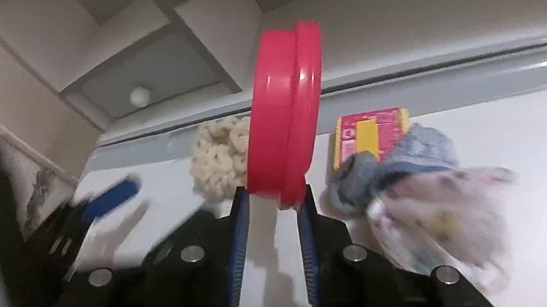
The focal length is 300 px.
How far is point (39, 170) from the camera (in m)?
1.101
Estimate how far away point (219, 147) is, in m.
0.240
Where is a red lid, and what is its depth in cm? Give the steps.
Position in the image: (286, 91)
Edges: (251, 110), (317, 116)
Apparent size = sqrt((317 - 251)^2 + (116 - 110)^2) = 66 px
Actual size ≈ 2.1 cm
Depth = focal length * actual size / apparent size = 300 * 2.1 / 66 = 9.5 cm
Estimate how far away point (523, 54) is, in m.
0.180
